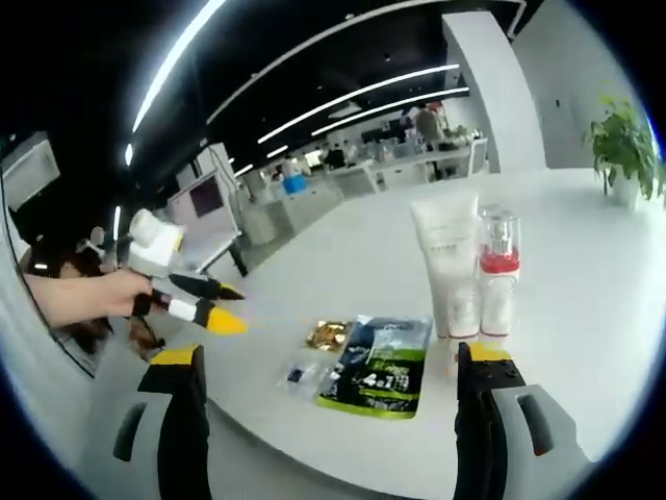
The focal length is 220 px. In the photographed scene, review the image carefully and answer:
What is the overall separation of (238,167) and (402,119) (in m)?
3.922

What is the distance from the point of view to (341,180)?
2.225 metres

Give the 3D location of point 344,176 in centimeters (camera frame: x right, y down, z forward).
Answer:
(15.7, -76.0, 217.4)

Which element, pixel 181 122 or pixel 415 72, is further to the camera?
pixel 415 72

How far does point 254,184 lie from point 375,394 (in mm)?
5404

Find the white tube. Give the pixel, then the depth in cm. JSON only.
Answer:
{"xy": [451, 269], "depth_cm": 17.4}

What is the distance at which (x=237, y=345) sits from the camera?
1.245ft

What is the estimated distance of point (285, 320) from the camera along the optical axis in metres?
0.415

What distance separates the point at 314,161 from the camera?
4.861 m

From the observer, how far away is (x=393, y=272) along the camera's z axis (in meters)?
0.436

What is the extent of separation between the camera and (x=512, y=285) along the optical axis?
0.405ft

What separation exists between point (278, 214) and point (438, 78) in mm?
4591

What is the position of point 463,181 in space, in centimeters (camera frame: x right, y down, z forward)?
(64.1, -33.0, 88.0)

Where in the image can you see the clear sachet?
(301,376)

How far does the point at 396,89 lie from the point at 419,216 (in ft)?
17.146

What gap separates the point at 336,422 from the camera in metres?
0.190

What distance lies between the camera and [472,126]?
3627mm

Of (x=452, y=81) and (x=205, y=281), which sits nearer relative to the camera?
(x=205, y=281)
